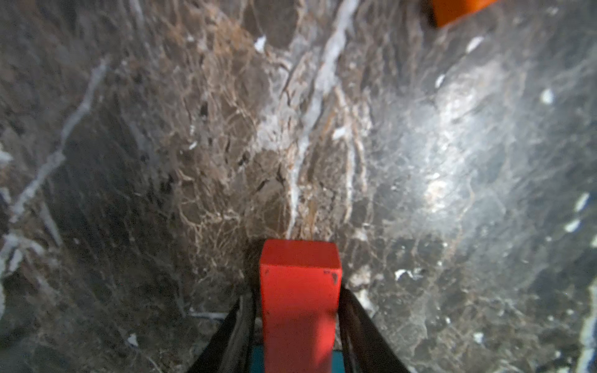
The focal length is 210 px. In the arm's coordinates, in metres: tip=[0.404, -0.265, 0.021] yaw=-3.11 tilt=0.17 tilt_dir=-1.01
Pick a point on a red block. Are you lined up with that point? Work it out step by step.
Red block: pixel (300, 307)
Spot straight below the gripper: (293, 299)
Offset right in the image ≈ 0.003 m
Offset up in the image ≈ 0.011 m (measured parallel to the ground, though from here the point appears below the landing spot)
Image right, in the arm's axes = (cos(yaw), sin(yaw)) = (cos(-3.11), sin(-3.11)) = (-1.000, -0.032)
Image up, in the arm's axes = (-sin(yaw), cos(yaw)) = (0.032, -1.000)
Move = offset right * image right + offset up * image up = 0.003 * (-1.000, -0.032) + 0.011 * (0.032, -1.000) = (-0.003, -0.011) m
Target = tip + move = (0.404, -0.265) + (-0.003, -0.011) = (0.401, -0.276) m
Length of the move = sqrt((-0.003)^2 + (-0.011)^2) = 0.011 m
Lined up (within 0.02 m)? 0.011 < 0.02, so yes
